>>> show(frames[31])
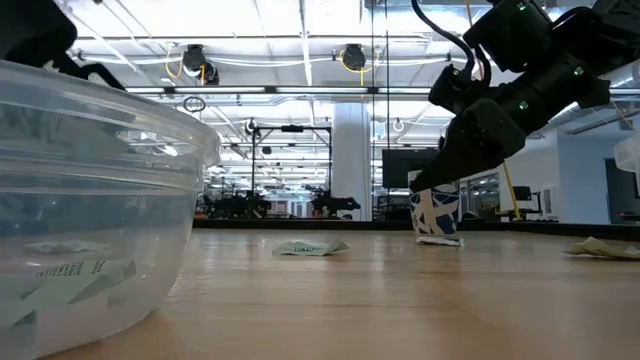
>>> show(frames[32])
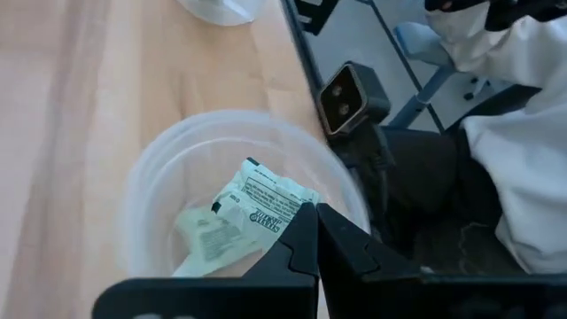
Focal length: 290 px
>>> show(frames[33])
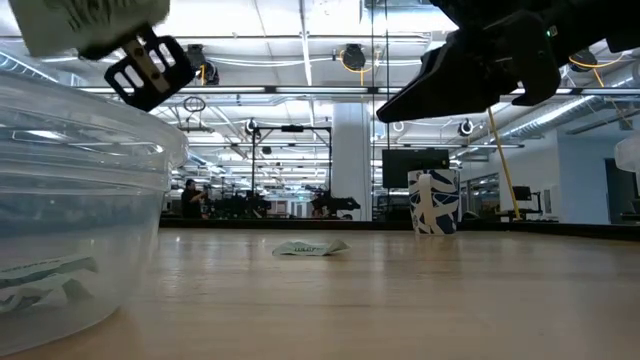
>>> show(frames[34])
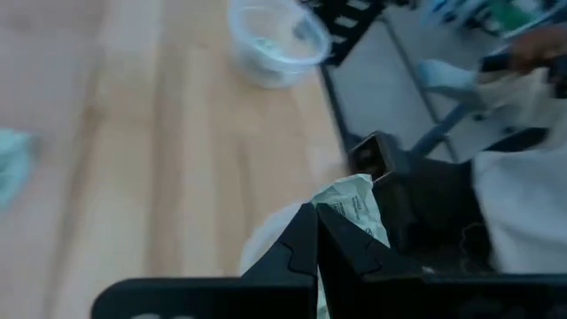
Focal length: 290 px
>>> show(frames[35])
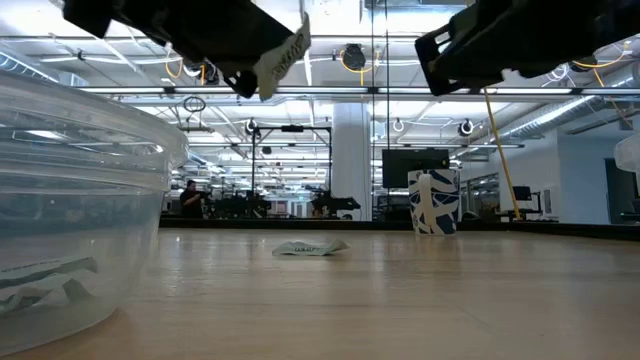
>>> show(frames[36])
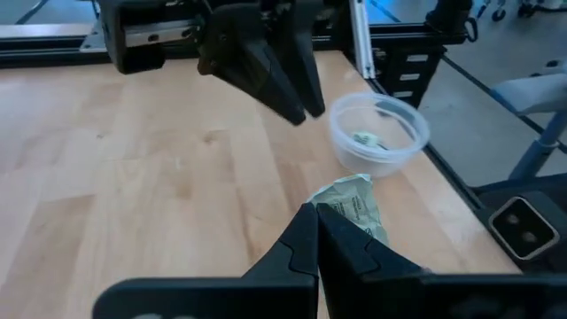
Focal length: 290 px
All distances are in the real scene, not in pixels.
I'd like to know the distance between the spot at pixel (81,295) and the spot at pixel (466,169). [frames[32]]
about 69.0 cm
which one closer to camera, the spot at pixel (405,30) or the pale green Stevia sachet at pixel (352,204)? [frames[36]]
the pale green Stevia sachet at pixel (352,204)
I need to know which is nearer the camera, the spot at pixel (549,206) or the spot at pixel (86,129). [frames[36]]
the spot at pixel (549,206)
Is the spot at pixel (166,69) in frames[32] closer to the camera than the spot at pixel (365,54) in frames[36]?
yes
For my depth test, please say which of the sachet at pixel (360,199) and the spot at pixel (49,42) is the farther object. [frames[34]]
the spot at pixel (49,42)
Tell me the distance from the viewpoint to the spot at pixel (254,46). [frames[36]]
about 17.6 cm
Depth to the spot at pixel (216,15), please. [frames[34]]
about 33.1 cm
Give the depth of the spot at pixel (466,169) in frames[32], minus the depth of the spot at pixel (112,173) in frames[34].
41.9 cm
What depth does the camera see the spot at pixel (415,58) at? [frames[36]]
about 59.7 cm
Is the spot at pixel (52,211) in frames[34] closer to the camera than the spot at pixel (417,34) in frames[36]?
yes
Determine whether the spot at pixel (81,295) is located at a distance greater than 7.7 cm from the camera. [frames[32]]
yes
